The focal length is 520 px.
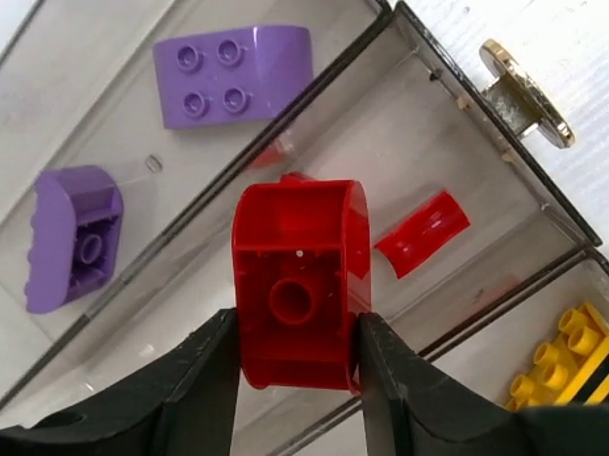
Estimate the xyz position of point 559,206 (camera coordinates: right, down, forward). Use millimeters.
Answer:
(64, -5, 128)

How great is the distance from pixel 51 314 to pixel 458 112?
21.6cm

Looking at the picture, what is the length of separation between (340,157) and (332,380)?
0.096m

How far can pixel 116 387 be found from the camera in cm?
9.1

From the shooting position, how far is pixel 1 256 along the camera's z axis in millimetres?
263

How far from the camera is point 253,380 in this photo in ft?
0.467

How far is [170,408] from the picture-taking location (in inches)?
3.16

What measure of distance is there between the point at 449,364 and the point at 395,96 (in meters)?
0.109

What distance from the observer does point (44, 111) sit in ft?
0.785

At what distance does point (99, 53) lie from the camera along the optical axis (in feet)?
0.741

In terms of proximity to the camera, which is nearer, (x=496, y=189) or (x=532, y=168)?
(x=532, y=168)

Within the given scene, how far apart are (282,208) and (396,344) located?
0.058 meters

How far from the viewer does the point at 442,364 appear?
0.208 m

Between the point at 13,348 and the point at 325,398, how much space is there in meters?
0.173

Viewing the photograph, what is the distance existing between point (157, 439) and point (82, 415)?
12 mm

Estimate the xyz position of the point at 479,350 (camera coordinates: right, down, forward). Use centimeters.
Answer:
(7.1, 4.9, 20.2)

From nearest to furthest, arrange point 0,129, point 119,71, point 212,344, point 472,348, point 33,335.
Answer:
point 212,344, point 472,348, point 119,71, point 0,129, point 33,335

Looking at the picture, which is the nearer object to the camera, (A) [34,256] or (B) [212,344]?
(B) [212,344]

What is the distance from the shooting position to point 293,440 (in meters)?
0.171

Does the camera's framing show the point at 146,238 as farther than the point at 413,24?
Yes

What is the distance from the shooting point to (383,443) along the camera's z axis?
8.9 centimetres

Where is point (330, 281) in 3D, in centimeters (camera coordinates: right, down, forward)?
(0.7, 1.5, 14.2)

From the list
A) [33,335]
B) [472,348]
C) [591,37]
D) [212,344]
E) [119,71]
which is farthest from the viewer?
[33,335]
